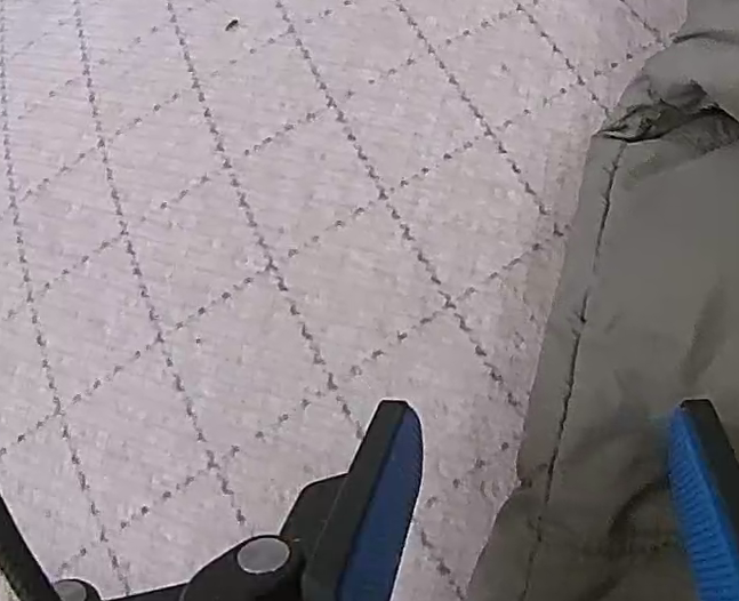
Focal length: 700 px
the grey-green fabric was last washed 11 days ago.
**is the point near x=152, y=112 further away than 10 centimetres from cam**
Yes

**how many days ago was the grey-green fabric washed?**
11 days ago

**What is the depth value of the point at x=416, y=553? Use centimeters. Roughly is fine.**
15 centimetres

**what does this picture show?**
it shows a black and blue gripper above a piece of grey-green fabric lying on a pale pinkish surface with a diamond pattern.

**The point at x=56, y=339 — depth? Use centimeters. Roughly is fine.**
18 centimetres

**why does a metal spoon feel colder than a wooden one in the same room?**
metal conducts heat away from your hand faster than wood does.

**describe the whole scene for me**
a pale, pinkish surface with dotted lines forming a diamond pattern fills most of the view. a wrinkled grey-green piece of fabric with a visible seam lies along the right side. two black gripper fingers with blue pads reach in from the bottom.

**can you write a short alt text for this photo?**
a gripper with blue-padded fingers over a pale patterned surface and some dark greenish-grey fabric.

